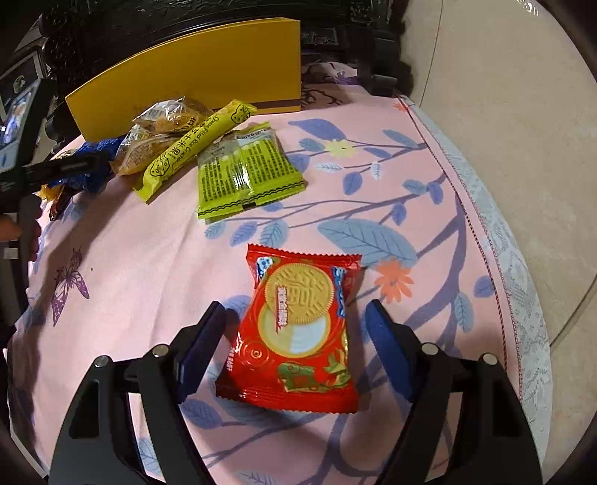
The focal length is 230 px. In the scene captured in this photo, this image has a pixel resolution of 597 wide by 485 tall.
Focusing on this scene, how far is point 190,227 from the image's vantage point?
15.1 centimetres

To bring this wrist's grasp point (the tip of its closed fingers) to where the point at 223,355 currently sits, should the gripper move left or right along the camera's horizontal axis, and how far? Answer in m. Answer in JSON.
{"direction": "left", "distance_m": 0.040}

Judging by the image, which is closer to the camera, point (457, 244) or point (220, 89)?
point (457, 244)

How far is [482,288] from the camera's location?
0.122m

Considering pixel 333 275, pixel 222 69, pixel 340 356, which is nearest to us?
pixel 340 356

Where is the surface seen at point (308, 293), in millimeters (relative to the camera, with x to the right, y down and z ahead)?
(5, 22, 103)

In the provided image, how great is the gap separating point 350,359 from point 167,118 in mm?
245

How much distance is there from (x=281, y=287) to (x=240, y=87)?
228 millimetres

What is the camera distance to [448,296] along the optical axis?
4.79 inches

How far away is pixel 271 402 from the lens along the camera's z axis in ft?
0.257

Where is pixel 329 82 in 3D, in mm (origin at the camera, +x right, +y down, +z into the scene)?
(56, -276, 320)

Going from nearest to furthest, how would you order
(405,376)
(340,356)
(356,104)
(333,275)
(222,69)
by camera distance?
1. (405,376)
2. (340,356)
3. (333,275)
4. (222,69)
5. (356,104)

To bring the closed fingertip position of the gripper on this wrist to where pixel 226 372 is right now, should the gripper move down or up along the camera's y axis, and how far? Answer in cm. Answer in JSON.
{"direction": "down", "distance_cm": 1.9}

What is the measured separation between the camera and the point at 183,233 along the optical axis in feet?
0.487

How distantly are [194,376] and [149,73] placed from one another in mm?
287

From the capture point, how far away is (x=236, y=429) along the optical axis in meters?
0.084

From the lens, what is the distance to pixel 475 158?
19.8 centimetres

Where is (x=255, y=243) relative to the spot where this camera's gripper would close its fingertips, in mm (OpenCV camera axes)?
(-27, -37, 16)

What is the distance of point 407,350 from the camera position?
0.073 meters

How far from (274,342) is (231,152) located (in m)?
0.150

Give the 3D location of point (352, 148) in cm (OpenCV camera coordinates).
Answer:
(5.3, -9.2, 20.3)

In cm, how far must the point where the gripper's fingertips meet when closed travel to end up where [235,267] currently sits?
4.5

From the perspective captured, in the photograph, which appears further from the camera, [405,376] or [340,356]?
[340,356]

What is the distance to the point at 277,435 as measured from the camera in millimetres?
83

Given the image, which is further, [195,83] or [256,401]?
[195,83]

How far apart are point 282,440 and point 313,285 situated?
0.082 meters

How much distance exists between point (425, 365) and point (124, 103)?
1.172 ft
